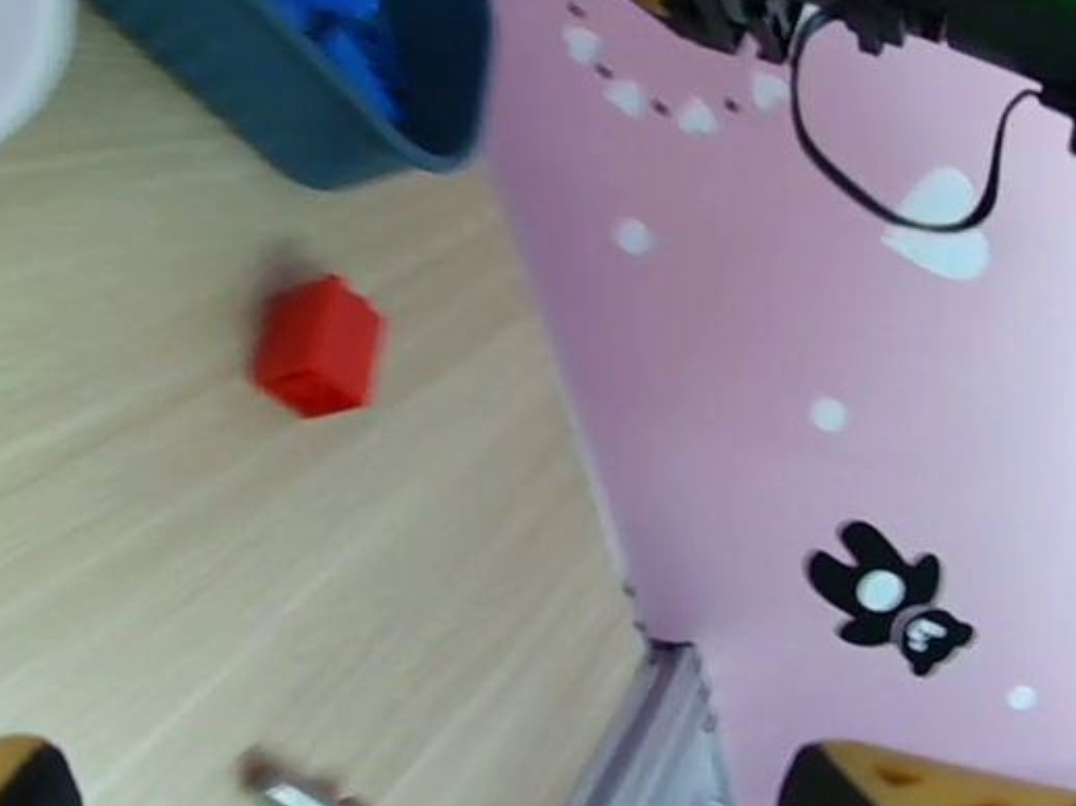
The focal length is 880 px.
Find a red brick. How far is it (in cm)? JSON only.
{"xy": [316, 343], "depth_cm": 30.0}
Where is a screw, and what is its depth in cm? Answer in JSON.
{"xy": [312, 802], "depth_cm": 27.0}
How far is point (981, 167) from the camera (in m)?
0.43
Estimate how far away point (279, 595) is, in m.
0.30
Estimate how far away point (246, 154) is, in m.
0.33
